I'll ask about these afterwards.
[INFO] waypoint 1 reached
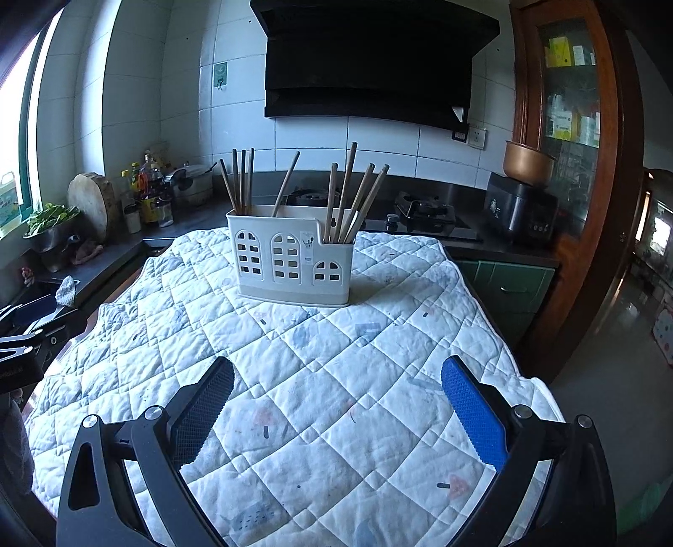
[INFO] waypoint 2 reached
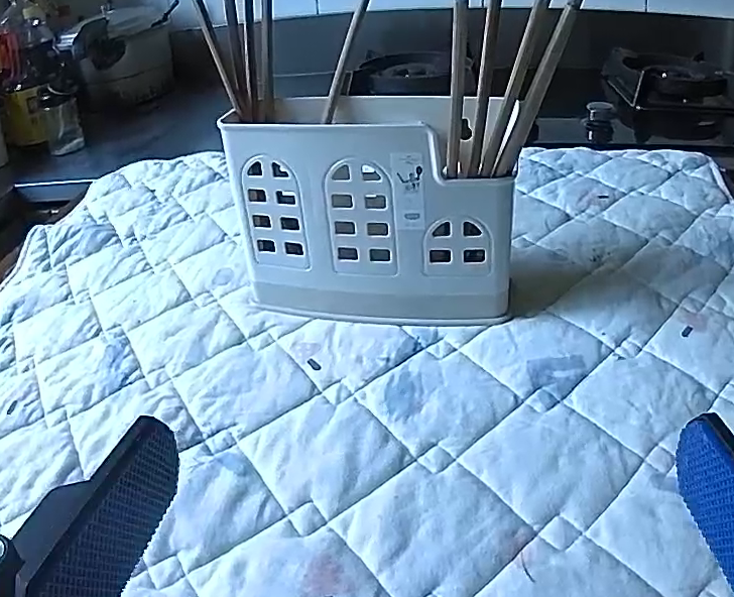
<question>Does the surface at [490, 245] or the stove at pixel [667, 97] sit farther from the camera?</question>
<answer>the stove at pixel [667, 97]</answer>
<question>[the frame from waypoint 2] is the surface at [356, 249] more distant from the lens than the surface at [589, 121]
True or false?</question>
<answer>false</answer>
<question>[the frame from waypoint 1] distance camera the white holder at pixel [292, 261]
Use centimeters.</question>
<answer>37.9 cm</answer>
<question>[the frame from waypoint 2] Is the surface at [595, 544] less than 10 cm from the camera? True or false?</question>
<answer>false</answer>
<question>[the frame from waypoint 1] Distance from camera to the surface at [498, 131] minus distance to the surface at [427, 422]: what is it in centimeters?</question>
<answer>69.1 cm</answer>
